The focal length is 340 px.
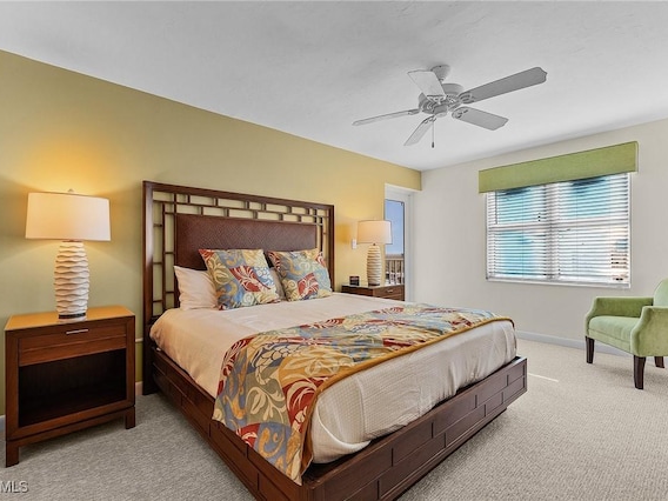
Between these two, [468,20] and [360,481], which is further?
[468,20]

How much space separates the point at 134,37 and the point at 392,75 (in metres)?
1.80

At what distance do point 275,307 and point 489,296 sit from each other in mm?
3466

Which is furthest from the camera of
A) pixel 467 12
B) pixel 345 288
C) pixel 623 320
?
pixel 345 288

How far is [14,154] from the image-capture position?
2339mm

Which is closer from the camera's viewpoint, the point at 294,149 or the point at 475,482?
the point at 475,482

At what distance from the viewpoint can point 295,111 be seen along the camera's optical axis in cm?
334

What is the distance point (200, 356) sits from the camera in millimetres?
2039

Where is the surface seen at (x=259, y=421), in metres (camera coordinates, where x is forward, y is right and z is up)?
(1.47, -0.32, -0.74)

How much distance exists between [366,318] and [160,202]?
206 cm

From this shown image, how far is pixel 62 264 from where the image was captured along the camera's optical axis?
219cm

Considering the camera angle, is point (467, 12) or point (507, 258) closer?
point (467, 12)

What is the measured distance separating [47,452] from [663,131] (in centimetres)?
590

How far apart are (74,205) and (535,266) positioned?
5.02 meters

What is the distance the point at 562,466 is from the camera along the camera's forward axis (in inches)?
77.2

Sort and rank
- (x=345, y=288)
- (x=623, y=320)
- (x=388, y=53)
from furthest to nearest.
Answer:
(x=345, y=288) → (x=623, y=320) → (x=388, y=53)

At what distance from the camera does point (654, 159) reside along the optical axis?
3.72 meters

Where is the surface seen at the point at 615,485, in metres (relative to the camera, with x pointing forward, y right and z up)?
(1.81, 1.44, -1.20)

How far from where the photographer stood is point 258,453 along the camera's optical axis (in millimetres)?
1470

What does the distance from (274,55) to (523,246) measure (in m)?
4.00

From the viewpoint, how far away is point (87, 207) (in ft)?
7.27

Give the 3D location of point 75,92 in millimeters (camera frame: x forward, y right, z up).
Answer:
(2585, -1993, 1219)

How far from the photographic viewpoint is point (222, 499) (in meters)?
1.66
